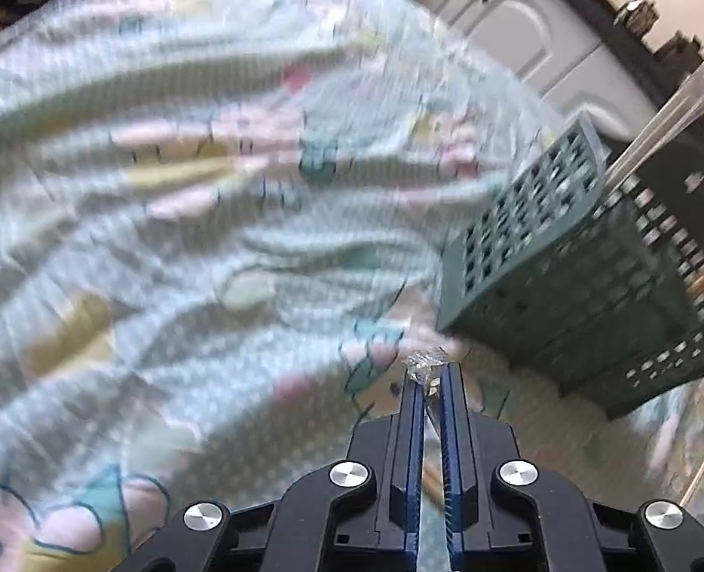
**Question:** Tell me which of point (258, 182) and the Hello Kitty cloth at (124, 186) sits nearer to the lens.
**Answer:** The Hello Kitty cloth at (124, 186).

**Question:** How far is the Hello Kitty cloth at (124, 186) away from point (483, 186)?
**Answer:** 26.5 cm.

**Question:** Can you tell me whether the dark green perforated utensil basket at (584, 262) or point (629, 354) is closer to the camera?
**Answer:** The dark green perforated utensil basket at (584, 262).

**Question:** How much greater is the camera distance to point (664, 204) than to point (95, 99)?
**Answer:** 4.3 cm.

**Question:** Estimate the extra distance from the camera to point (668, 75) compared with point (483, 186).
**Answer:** 61.1 cm.

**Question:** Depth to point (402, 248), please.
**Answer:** 26.2 cm.

